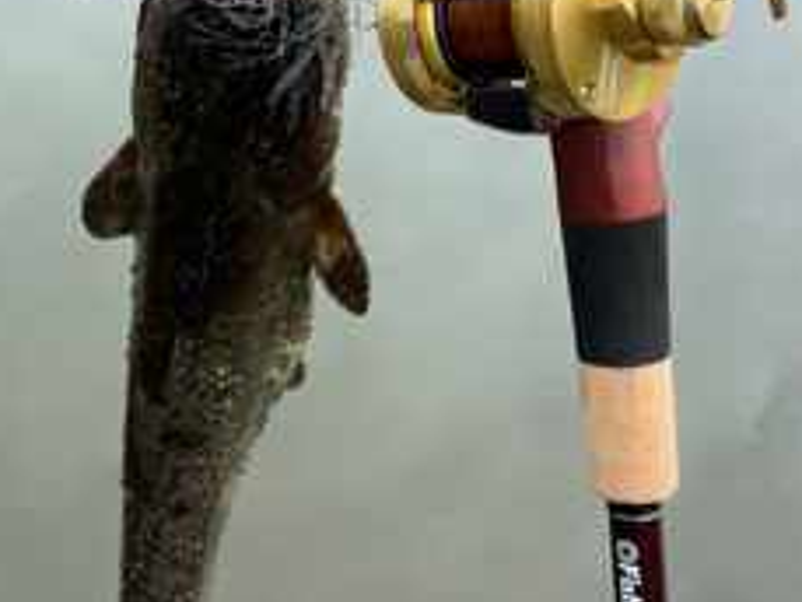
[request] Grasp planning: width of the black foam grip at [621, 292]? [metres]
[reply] 0.018 m
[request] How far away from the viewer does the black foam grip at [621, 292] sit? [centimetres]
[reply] 43.3 cm
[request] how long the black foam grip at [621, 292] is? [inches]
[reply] 1.0 in
